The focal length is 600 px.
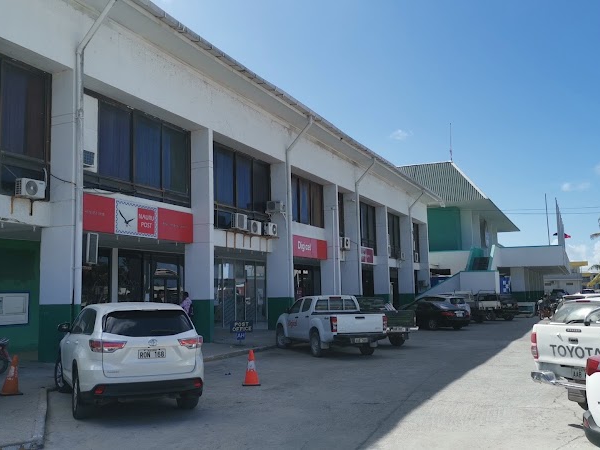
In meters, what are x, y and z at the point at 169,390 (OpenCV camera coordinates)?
(-1.88, 2.39, 8.62)

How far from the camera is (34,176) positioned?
1441cm

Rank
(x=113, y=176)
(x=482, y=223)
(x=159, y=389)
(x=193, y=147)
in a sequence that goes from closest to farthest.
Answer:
1. (x=159, y=389)
2. (x=113, y=176)
3. (x=193, y=147)
4. (x=482, y=223)

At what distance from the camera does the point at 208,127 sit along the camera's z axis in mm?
19576

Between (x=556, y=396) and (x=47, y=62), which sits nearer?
(x=556, y=396)

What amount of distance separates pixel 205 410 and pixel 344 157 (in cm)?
2264

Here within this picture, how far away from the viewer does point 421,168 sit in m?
54.6

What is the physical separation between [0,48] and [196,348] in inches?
355

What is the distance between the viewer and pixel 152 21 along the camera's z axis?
15774 millimetres

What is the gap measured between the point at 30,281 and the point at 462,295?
21.7 m

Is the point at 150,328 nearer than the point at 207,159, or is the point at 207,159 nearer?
the point at 150,328

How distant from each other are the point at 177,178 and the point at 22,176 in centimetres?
606

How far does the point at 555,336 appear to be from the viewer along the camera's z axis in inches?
368

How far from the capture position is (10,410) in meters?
9.37

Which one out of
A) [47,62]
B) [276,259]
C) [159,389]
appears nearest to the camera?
[159,389]

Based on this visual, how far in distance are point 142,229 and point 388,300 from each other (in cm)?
2082

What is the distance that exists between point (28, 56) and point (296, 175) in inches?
584

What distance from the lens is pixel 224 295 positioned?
86.5ft

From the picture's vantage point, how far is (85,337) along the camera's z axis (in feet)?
29.4

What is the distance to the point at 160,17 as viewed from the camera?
51.6ft

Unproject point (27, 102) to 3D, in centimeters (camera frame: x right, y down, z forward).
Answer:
(-667, -300, 1450)

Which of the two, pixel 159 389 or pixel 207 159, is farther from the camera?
pixel 207 159

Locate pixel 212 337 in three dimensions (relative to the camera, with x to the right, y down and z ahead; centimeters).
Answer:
(-281, 361, 1922)
